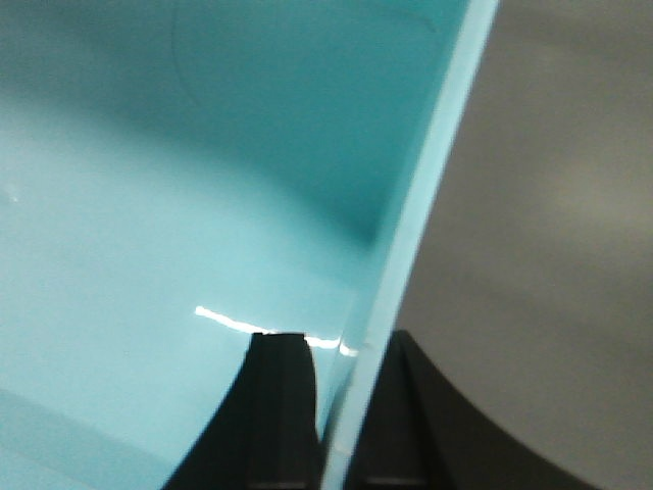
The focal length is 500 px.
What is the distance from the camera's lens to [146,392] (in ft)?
0.684

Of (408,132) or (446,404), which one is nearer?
(446,404)

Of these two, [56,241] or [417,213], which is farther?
[56,241]

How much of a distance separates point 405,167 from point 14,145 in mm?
158

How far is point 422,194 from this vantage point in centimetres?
10.7

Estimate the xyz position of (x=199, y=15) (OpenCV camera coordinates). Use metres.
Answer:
(-0.048, -0.082, 0.195)

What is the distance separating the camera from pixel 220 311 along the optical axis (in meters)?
0.211

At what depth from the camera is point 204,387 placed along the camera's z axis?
0.702ft

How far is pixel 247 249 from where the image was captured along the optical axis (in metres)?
0.209

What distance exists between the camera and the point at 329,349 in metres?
0.217

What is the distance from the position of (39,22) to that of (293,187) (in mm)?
121

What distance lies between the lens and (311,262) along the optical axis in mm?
216

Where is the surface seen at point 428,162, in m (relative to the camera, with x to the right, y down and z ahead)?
(0.023, -0.015, 0.114)

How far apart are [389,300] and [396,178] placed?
0.422 ft

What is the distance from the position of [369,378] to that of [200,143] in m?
0.136

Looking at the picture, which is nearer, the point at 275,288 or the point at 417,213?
the point at 417,213

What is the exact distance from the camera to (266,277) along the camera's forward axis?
0.698 feet

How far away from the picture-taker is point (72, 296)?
200mm

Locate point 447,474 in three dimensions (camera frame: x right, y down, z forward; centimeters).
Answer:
(1.5, 3.1, 6.5)

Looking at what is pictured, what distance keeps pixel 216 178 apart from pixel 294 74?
51 millimetres

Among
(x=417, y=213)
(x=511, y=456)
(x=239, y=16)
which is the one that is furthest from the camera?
(x=239, y=16)

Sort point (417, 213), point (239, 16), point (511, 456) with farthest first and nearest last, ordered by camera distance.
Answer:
point (239, 16) → point (417, 213) → point (511, 456)

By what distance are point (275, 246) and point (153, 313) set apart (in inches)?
2.22
